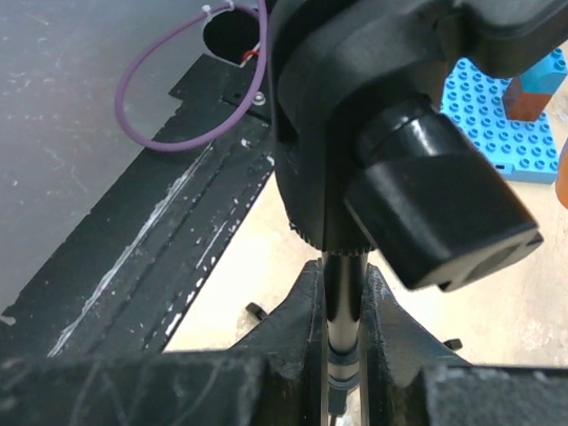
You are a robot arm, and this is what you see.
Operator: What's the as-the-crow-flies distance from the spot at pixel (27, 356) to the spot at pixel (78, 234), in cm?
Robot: 9.6 cm
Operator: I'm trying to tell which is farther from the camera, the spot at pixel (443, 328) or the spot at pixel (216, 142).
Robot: the spot at pixel (216, 142)
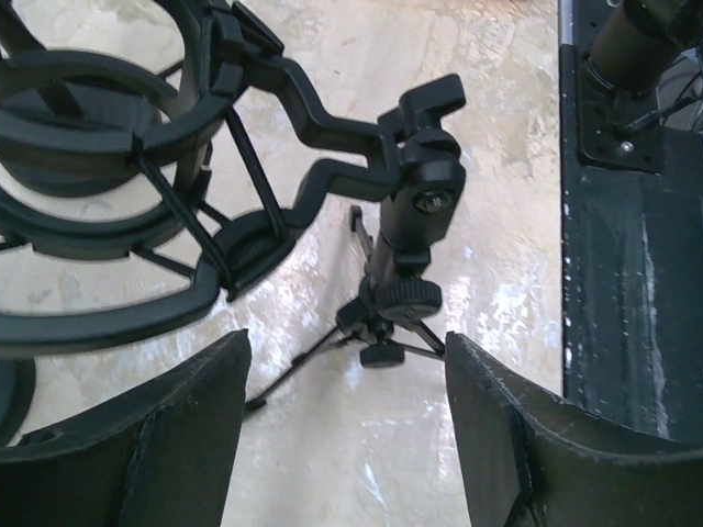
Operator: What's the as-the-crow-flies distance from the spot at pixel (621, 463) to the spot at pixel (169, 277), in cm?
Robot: 31.2 cm
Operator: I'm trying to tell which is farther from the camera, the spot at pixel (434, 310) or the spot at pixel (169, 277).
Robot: the spot at pixel (169, 277)
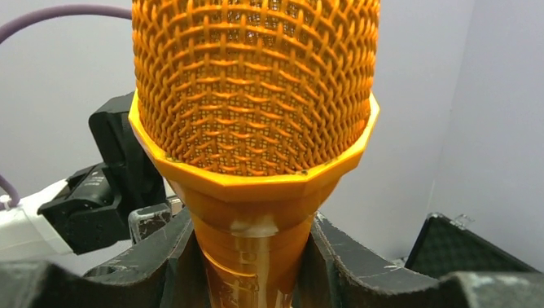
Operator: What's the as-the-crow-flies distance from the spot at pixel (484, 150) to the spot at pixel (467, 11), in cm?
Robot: 27.0 cm
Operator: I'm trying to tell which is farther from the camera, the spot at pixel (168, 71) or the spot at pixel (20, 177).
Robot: the spot at pixel (20, 177)
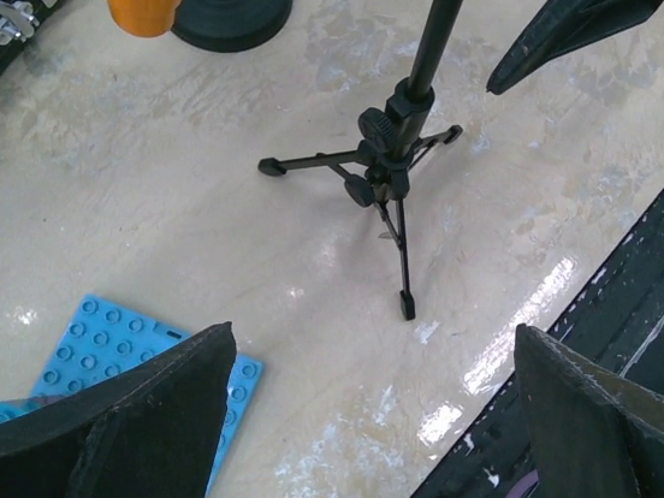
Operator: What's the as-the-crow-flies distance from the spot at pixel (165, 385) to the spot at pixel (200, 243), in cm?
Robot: 29.7 cm
